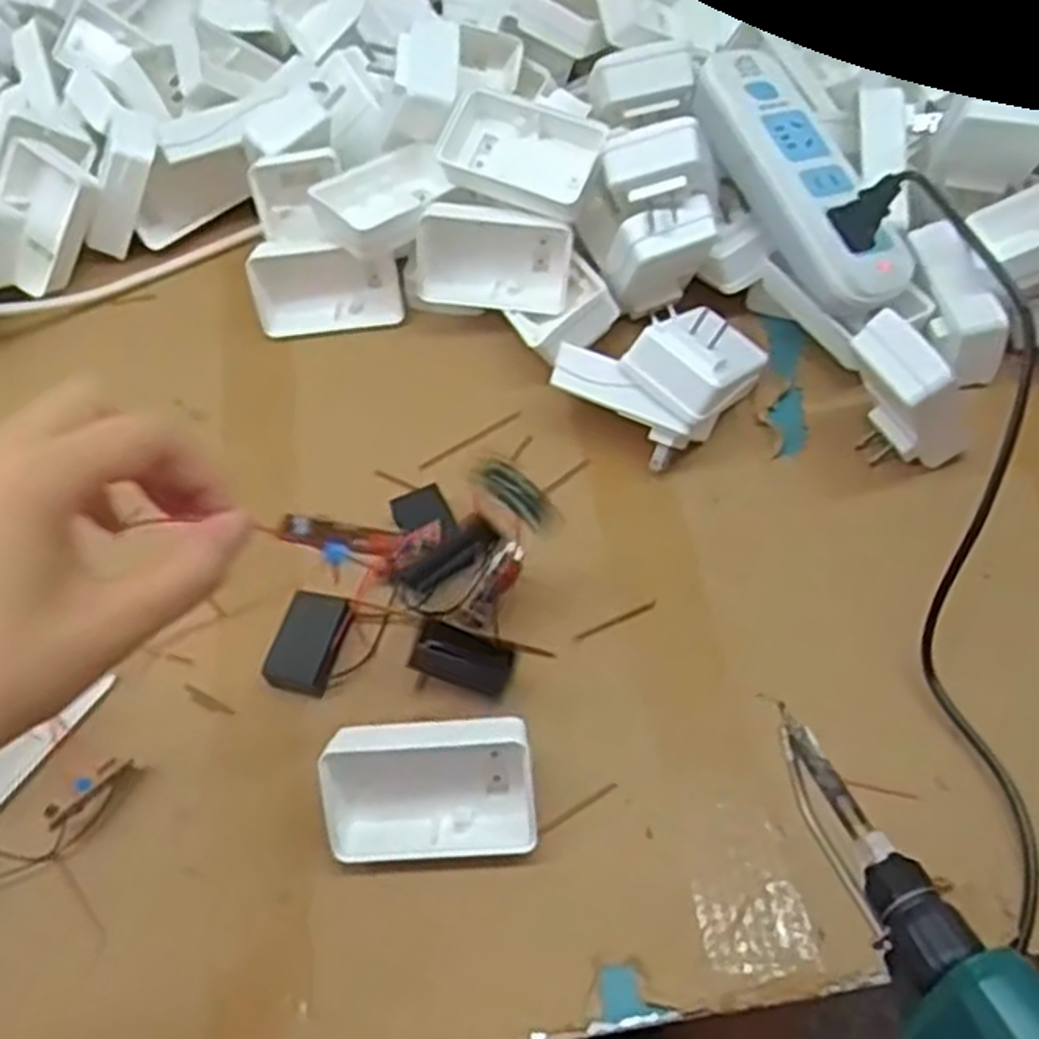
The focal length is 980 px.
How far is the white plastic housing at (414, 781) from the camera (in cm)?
42.7
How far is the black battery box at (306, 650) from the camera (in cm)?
49.3
